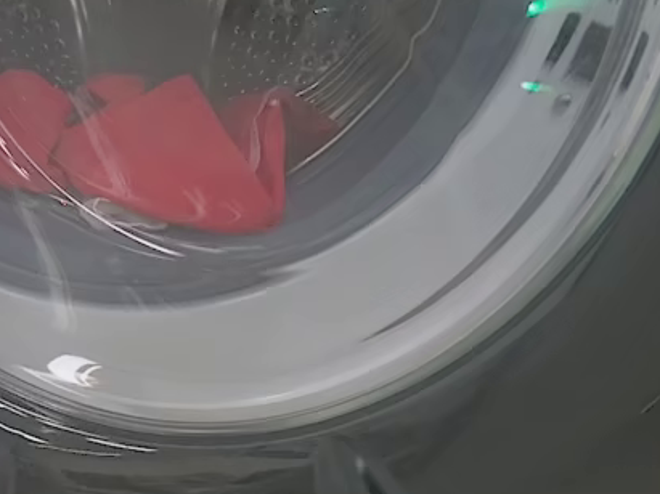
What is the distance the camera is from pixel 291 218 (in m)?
0.386

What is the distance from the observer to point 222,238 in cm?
38.7

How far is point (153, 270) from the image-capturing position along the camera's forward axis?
1.240 feet

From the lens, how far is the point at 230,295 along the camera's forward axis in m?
0.377
